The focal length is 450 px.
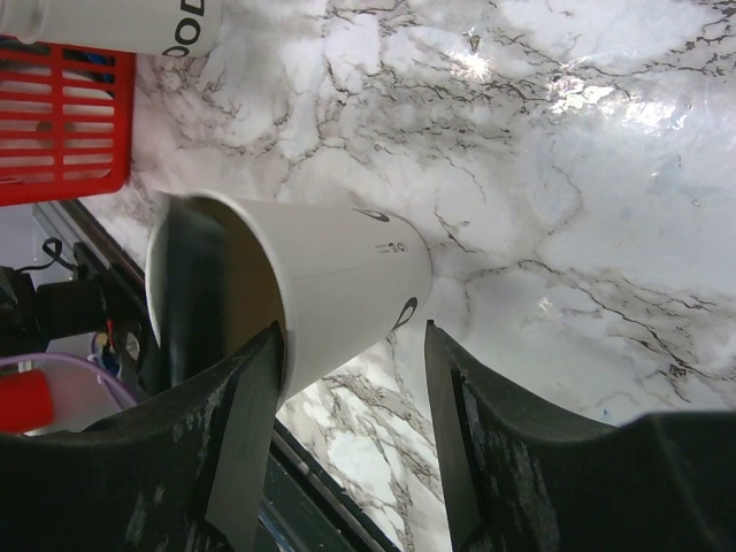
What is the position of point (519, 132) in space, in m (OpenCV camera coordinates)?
(0.064, -0.063, 0.194)

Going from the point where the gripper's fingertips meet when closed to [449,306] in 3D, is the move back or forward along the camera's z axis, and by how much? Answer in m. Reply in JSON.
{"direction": "forward", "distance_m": 0.080}

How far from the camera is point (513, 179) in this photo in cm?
19.8

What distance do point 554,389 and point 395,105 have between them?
0.159m

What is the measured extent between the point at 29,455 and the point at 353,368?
24.3cm

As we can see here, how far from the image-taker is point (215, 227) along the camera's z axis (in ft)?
0.511

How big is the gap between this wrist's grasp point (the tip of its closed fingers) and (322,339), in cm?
1.1

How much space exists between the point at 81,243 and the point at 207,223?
516mm

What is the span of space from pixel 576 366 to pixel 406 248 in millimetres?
90

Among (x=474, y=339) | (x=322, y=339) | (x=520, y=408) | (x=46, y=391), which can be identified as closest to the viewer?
(x=520, y=408)

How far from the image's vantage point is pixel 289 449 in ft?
1.173

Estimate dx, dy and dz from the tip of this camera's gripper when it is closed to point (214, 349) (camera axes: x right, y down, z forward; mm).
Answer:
(-49, 5, 10)

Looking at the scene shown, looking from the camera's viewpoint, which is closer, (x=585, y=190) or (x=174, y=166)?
(x=585, y=190)

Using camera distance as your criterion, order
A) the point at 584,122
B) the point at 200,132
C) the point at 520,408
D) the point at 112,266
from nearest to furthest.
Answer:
the point at 520,408
the point at 584,122
the point at 200,132
the point at 112,266

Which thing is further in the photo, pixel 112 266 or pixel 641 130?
pixel 112 266

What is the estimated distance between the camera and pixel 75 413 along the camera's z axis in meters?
0.695

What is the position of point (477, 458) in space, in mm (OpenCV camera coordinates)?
(19, 32, 79)

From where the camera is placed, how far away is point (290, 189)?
296mm

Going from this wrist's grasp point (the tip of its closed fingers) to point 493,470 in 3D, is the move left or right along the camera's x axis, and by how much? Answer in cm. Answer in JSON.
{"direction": "right", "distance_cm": 2.5}

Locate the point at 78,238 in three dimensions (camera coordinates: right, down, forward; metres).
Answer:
(-0.383, -0.052, 0.585)

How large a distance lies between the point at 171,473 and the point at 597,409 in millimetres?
176

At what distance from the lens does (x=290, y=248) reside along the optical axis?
14.9 cm

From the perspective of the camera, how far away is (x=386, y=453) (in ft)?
0.894

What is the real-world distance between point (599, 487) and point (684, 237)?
0.152 metres

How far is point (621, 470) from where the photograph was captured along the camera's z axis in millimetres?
40

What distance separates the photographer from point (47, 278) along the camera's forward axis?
64.9cm
